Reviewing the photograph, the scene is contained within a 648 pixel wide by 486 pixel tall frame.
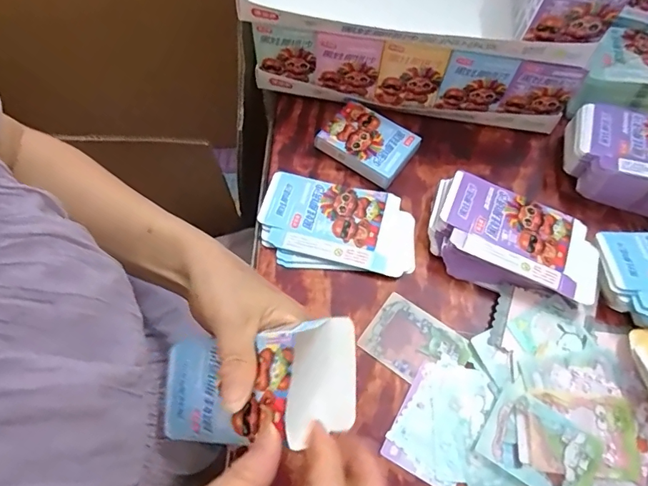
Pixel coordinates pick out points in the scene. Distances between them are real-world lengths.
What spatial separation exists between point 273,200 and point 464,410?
26.2 cm

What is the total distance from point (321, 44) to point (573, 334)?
36.0 cm

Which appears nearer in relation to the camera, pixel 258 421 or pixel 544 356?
pixel 258 421

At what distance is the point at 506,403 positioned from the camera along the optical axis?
0.389m

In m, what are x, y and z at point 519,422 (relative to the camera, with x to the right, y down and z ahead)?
(0.160, 0.147, 0.389)

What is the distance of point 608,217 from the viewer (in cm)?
48.0

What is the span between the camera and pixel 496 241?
429 millimetres

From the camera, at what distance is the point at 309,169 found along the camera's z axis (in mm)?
505

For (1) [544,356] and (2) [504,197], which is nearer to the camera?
(1) [544,356]

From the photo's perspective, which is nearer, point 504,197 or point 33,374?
point 33,374

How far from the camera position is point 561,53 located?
432 millimetres

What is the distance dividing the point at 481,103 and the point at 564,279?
20.5cm

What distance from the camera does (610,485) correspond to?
371mm

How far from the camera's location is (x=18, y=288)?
0.698ft

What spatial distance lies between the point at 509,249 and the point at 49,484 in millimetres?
375

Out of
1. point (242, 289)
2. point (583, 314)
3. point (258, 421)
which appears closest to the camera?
point (258, 421)

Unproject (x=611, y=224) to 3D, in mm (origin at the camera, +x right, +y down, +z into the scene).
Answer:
(287, -19, 473)

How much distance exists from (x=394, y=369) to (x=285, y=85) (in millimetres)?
324

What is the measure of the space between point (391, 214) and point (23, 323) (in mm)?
342

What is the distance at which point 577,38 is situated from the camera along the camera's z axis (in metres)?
0.418

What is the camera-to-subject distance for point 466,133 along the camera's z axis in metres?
0.530

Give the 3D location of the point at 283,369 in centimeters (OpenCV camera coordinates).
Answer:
(-2.4, 7.5, 28.1)

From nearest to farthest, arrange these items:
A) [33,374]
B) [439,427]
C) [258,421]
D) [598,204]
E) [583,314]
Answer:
[33,374] → [258,421] → [439,427] → [583,314] → [598,204]
